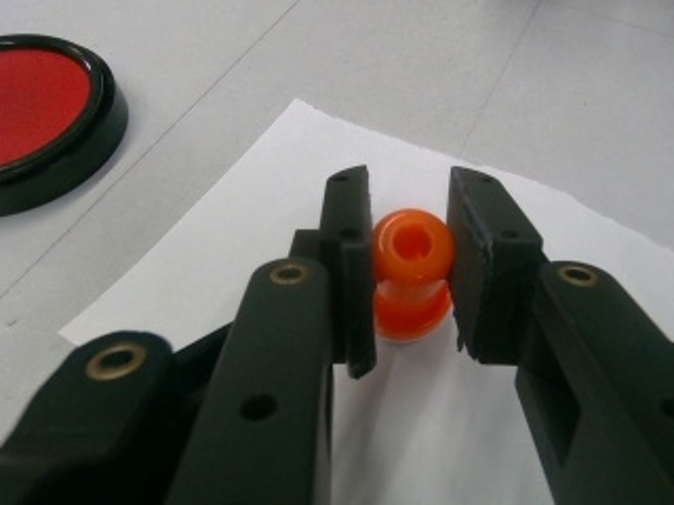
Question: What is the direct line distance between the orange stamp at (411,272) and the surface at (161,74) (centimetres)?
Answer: 13.3 centimetres

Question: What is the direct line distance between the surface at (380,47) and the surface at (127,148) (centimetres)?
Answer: 9.9 centimetres

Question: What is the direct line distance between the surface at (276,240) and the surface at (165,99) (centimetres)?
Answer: 7.4 centimetres

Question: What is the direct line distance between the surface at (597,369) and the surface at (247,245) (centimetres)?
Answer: 10.0 centimetres

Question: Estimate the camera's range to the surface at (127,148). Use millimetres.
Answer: 155 millimetres

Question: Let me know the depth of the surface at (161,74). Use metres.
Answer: 0.174 metres

